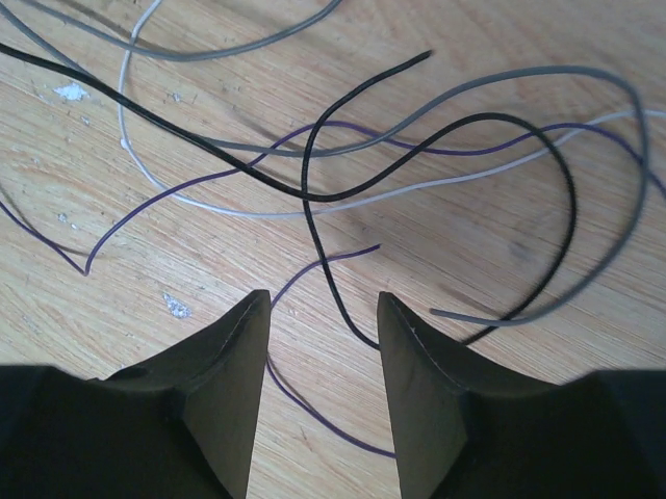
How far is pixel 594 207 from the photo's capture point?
6.72 inches

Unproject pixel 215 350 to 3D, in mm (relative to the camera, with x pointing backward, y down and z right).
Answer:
(-88, 21, -26)

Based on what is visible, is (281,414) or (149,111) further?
(281,414)

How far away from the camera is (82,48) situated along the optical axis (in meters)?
0.188

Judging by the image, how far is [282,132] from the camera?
0.183m

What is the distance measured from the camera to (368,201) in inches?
7.27

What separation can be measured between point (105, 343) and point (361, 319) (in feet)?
0.469

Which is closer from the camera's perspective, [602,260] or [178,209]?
[602,260]

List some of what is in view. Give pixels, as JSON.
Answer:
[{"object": "wires", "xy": [344, 194]}]

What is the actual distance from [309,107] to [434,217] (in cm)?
7.4

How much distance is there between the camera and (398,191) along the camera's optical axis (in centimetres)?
18.2

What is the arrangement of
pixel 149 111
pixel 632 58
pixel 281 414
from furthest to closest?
pixel 281 414 > pixel 149 111 > pixel 632 58

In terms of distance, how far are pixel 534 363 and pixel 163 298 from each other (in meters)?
0.186

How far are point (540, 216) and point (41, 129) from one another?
24.0cm

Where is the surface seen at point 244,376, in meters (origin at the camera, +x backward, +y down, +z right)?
(-0.103, 0.032, -0.023)

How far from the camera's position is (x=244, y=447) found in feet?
0.348

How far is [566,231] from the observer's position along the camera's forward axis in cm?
17.4

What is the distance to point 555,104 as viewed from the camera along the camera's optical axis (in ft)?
0.539
